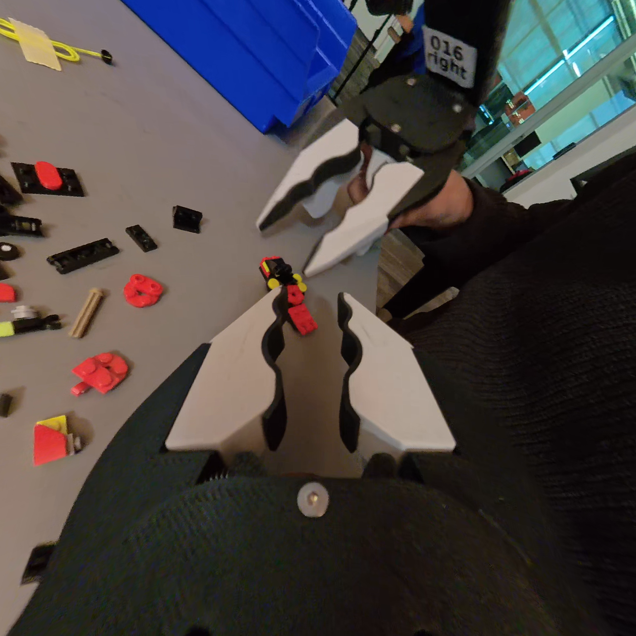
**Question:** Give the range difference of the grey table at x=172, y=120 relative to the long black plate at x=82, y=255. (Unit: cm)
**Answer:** 8.1 cm.

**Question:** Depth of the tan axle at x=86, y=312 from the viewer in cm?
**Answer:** 12.3 cm.

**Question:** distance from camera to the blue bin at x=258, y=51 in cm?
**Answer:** 23.3 cm.

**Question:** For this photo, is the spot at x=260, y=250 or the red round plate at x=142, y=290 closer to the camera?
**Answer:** The red round plate at x=142, y=290.

